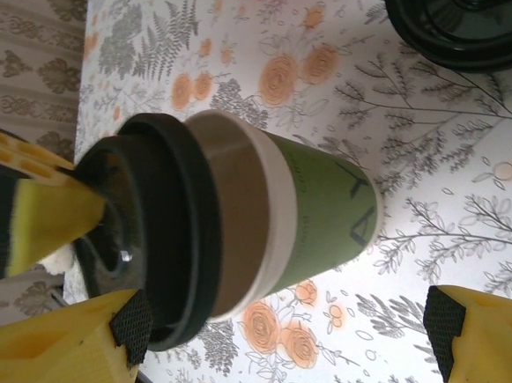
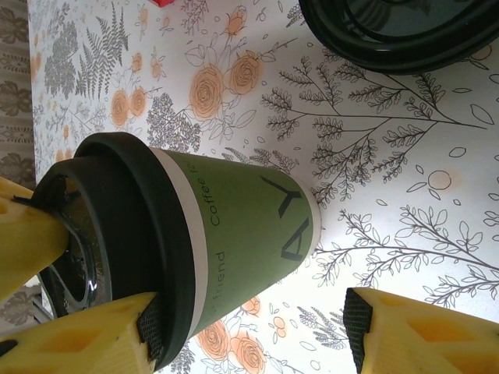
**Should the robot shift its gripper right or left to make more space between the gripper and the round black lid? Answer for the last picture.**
left

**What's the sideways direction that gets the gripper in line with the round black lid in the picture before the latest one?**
left

